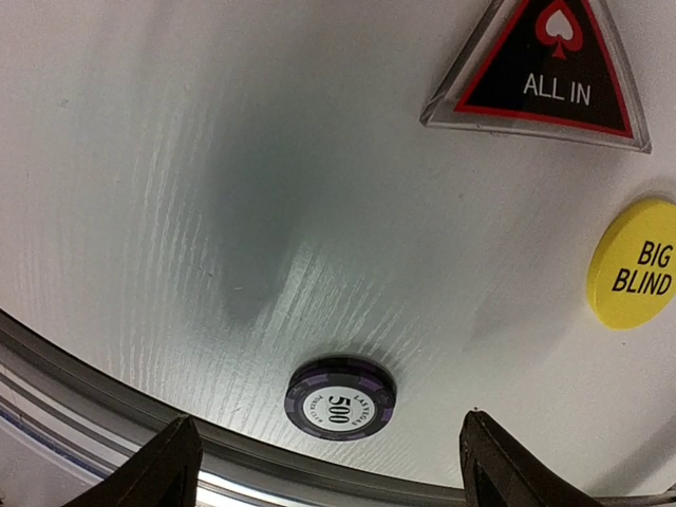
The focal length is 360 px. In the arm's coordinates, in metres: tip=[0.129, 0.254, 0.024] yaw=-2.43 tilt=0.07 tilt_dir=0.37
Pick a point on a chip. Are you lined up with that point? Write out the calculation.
Chip: pixel (341, 396)
Going straight down, the gripper lands at: (332, 377)
Gap right in the picture ≈ 0.004 m
Gap up in the picture ≈ -0.010 m
Picture right, in the arm's axes = (cos(yaw), sin(yaw)) = (cos(-2.43), sin(-2.43)) = (-0.757, -0.653)
Picture up, in the arm's axes = (-sin(yaw), cos(yaw)) = (0.653, -0.757)
Move = gap right × picture right + gap up × picture up = 0.004 × (-0.757, -0.653) + (-0.010) × (0.653, -0.757) = (-0.010, 0.005) m
New position = tip + move = (0.129, 0.254) + (-0.010, 0.005) = (0.119, 0.259) m
Length of the move = √((-0.010)² + 0.005²) = 0.011 m
Lined up (within 0.02 m)? 0.011 < 0.02, so yes
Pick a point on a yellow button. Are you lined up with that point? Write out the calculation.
Yellow button: pixel (632, 268)
Going straight down, the gripper lands at: (332, 377)
Gap right in the picture ≈ 0.102 m
Gap up in the picture ≈ 0.042 m
Picture right, in the arm's axes = (cos(yaw), sin(yaw)) = (cos(-2.43), sin(-2.43)) = (-0.757, -0.653)
Picture up, in the arm's axes = (-sin(yaw), cos(yaw)) = (0.653, -0.757)
Move = gap right × picture right + gap up × picture up = 0.102 × (-0.757, -0.653) + 0.042 × (0.653, -0.757) = (-0.050, -0.098) m
New position = tip + move = (0.129, 0.254) + (-0.050, -0.098) = (0.079, 0.156) m
Length of the move = √((-0.050)² + (-0.098)²) = 0.110 m
Lined up (within 0.02 m)? 0.110 ≥ 0.02, so no
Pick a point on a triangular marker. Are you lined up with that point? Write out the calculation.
Triangular marker: pixel (543, 69)
Going straight down, the gripper lands at: (332, 377)
Gap right in the picture ≈ 0.053 m
Gap up in the picture ≈ 0.097 m
Picture right, in the arm's axes = (cos(yaw), sin(yaw)) = (cos(-2.43), sin(-2.43)) = (-0.757, -0.653)
Picture up, in the arm's axes = (-sin(yaw), cos(yaw)) = (0.653, -0.757)
Move = gap right × picture right + gap up × picture up = 0.053 × (-0.757, -0.653) + 0.097 × (0.653, -0.757) = (0.023, -0.108) m
New position = tip + move = (0.129, 0.254) + (0.023, -0.108) = (0.152, 0.146) m
Length of the move = √(0.023² + (-0.108)²) = 0.110 m
Lined up (within 0.02 m)? 0.110 ≥ 0.02, so no
